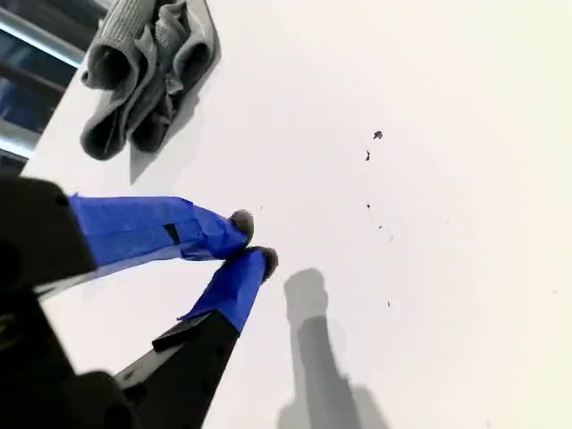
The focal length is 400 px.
In this photo, does the spot at x=323, y=195 lie less than 200 millimeters from the point the shot was taken from? Return a boolean.
Answer:
True
Is the gap between the camera and the spot at x=334, y=70 smaller than 100 millimeters? Return a boolean.
Answer:
False
Estimate how far from the lens the spot at x=418, y=166 is. Use millimetres. Just the number.
Answer:
131
please estimate depth for the spot at x=380, y=61
Use millimetres. Just the number.
Answer:
158
Say which is more distant from the camera: the spot at x=334, y=146 or the spot at x=372, y=238.
Answer:
spot at x=334, y=146
How far away does the spot at x=265, y=374 sit from the point where this was shot in millimetres? Just the number.
Answer:
150
